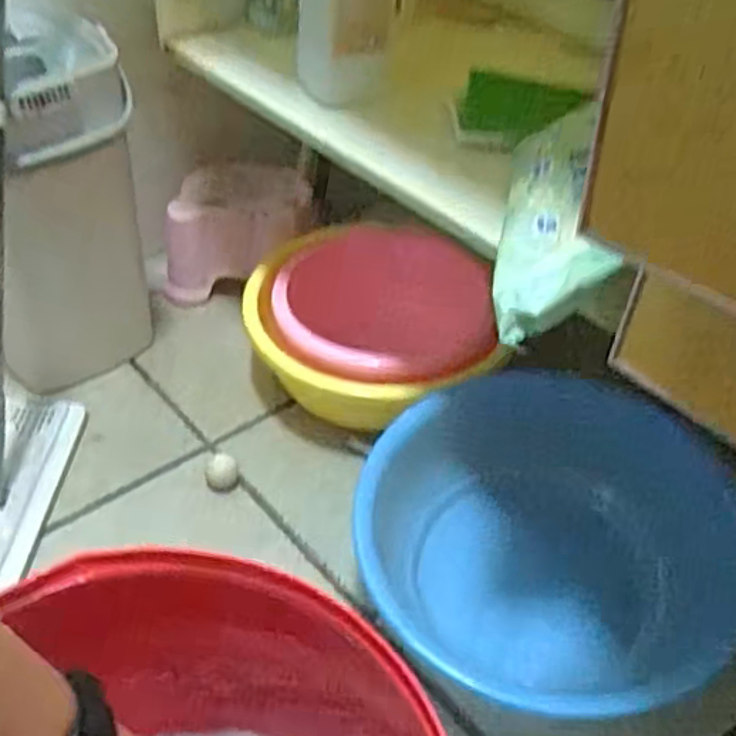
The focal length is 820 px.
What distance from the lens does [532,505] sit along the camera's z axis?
0.853 meters

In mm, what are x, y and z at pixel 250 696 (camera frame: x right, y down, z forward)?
(-65, 180, 424)

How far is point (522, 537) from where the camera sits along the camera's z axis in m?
0.845

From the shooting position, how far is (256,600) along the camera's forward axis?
0.433 metres

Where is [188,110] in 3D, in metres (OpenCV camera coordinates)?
(-0.232, -0.321, 1.064)

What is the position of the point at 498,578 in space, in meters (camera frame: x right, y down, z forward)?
(0.132, 0.221, 0.833)

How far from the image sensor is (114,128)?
875 millimetres

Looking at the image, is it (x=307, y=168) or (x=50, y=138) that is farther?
(x=307, y=168)

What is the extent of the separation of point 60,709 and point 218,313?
34.32 inches

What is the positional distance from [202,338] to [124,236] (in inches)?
7.51

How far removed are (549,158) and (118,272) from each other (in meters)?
0.646

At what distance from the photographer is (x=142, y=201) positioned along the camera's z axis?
117.0 cm

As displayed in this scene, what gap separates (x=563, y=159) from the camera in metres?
0.627

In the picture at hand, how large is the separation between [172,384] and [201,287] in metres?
0.145

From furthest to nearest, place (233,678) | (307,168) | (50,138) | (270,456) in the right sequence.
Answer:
1. (307,168)
2. (270,456)
3. (50,138)
4. (233,678)

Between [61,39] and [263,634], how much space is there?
2.388 feet

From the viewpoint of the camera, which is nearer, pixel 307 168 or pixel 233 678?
pixel 233 678

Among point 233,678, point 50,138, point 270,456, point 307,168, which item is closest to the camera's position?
point 233,678

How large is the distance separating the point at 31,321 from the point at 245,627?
2.706ft

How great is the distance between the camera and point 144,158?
44.84 inches

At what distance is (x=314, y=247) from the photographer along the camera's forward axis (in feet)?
3.692

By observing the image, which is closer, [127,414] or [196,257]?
[127,414]

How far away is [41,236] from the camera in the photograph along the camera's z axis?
105.2 centimetres
